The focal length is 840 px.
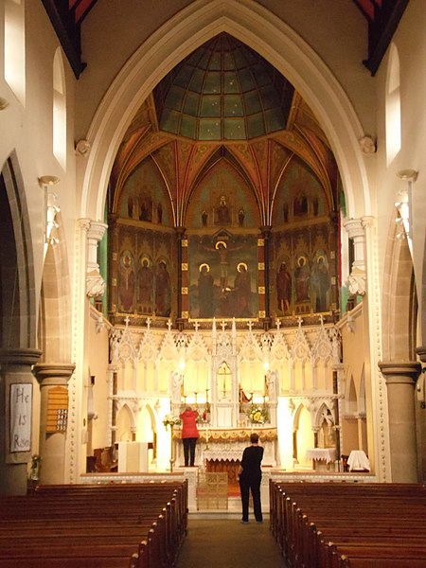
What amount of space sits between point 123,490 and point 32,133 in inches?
205

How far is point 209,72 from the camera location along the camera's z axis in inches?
918

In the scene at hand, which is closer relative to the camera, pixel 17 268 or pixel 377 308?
pixel 17 268

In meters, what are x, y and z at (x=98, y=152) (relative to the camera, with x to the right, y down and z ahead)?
(-2.23, -2.56, 16.31)

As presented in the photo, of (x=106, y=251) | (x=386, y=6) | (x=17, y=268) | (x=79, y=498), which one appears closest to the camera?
(x=79, y=498)

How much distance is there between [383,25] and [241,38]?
3246mm

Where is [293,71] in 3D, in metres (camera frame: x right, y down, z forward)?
(1.61, -4.22, 16.61)

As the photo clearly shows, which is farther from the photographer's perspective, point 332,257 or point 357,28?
point 332,257

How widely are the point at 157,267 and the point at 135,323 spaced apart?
6.79ft

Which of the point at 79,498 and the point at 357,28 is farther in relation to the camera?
the point at 357,28

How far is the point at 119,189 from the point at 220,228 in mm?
3485

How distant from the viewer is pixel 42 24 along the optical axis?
12.9 m

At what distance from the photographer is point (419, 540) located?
6562mm

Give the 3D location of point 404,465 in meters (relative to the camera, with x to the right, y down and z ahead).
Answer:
(3.35, 3.17, 14.62)

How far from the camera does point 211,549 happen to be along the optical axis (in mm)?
11055

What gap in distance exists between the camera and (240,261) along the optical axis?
2531 centimetres

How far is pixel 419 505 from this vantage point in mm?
9070

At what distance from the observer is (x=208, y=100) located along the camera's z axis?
78.8 feet

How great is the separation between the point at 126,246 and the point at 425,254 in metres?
13.2

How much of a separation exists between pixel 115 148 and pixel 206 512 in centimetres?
719

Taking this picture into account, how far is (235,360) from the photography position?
2241cm

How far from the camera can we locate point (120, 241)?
23.7 meters

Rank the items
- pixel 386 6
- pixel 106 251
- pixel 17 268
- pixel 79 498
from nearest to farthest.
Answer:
pixel 79 498, pixel 17 268, pixel 386 6, pixel 106 251
